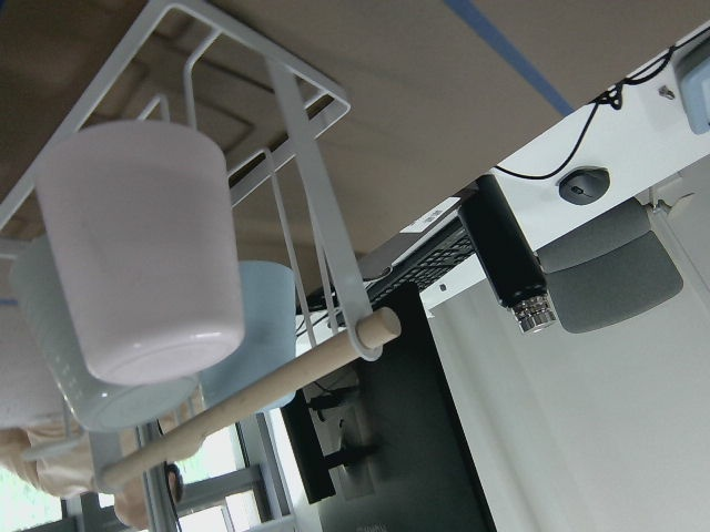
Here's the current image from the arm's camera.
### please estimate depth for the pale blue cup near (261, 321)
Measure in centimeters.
Approximately 30.3 centimeters.

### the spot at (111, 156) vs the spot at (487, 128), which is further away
The spot at (487, 128).

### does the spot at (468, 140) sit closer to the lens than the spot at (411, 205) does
Yep.

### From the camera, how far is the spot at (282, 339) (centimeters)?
Approximately 31.1 centimeters.

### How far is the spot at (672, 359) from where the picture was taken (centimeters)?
Approximately 205.8 centimeters.

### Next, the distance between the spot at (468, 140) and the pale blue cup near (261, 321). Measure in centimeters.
Approximately 24.4 centimeters.

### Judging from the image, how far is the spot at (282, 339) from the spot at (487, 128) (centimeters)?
Approximately 24.9 centimeters.

